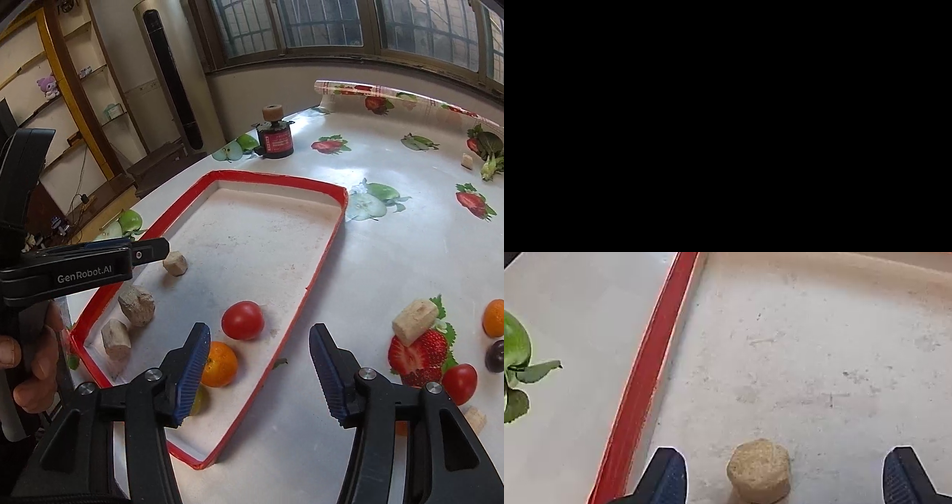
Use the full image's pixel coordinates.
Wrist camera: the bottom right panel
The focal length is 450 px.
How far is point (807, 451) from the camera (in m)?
0.192
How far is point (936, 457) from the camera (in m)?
0.197
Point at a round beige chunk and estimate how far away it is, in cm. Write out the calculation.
Location: (759, 470)
Endpoints: (727, 472), (790, 472)
Size in pixels = 790 - 727 = 63 px
Actual size: about 2.4 cm
Distance from the camera = focal length * actual size / size in pixels = 450 * 2.4 / 63 = 17.1 cm
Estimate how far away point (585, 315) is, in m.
0.218
